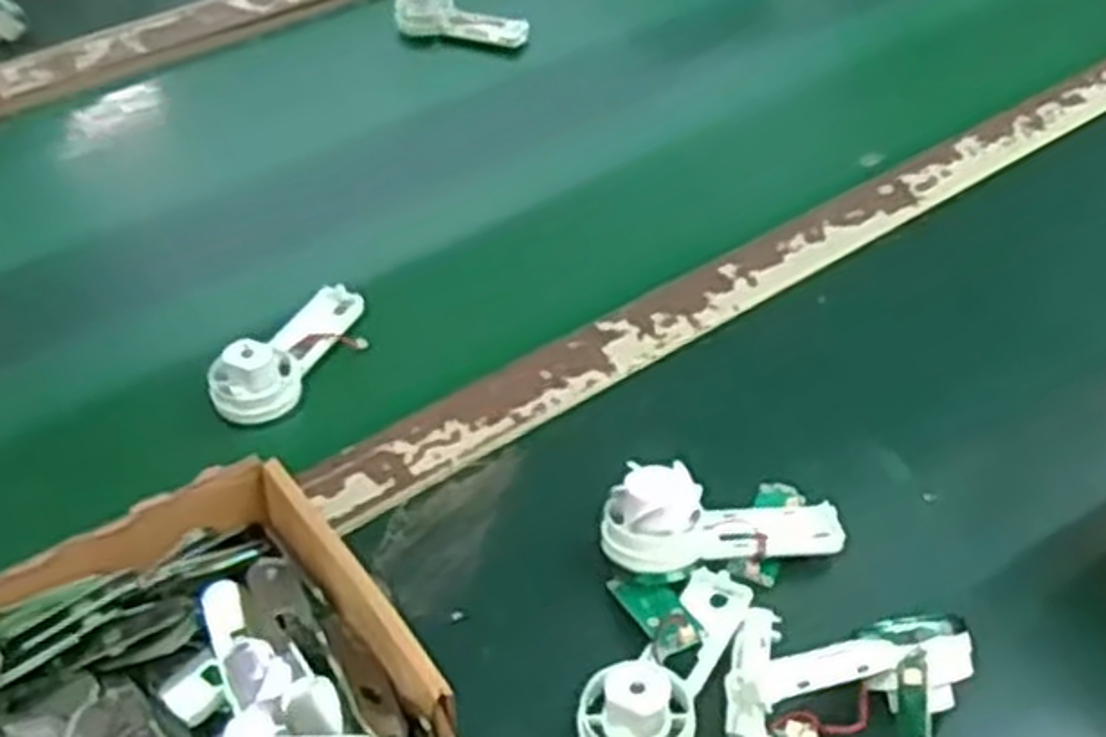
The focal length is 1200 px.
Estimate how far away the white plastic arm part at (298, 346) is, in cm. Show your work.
Endpoints: (210, 403), (365, 309)
Actual size ≈ 8.5 cm
Size in the image = √((365 - 210)² + (403 - 309)²) = 181 px
Distance from the camera = focal length × actual size / size in the image = 1200 × 8.5 / 181 = 56.4 cm
